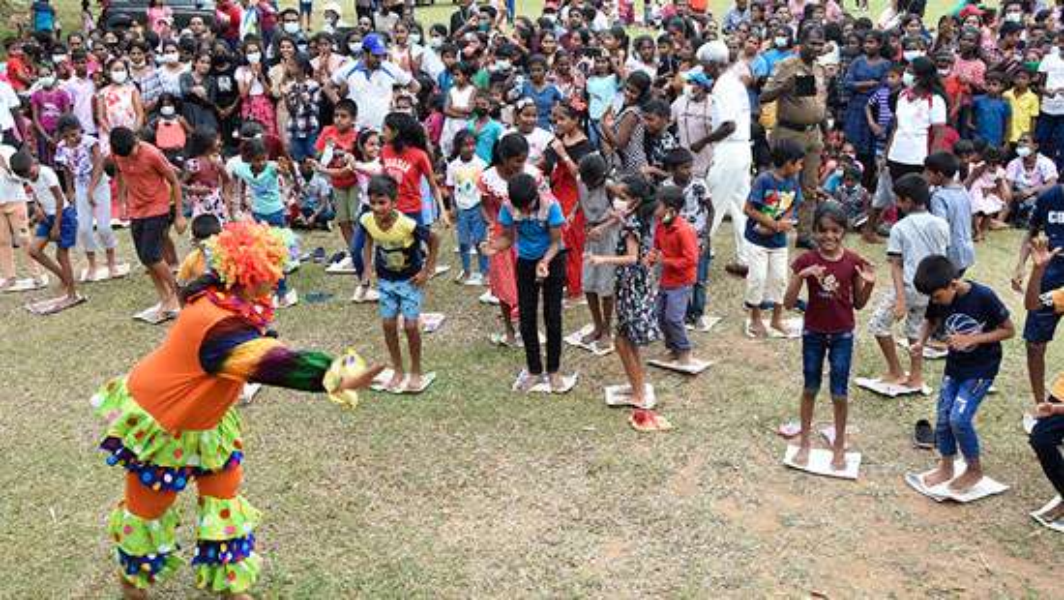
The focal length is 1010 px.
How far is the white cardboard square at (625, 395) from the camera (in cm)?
723.4
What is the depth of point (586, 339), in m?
8.289
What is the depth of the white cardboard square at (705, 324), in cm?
855.5
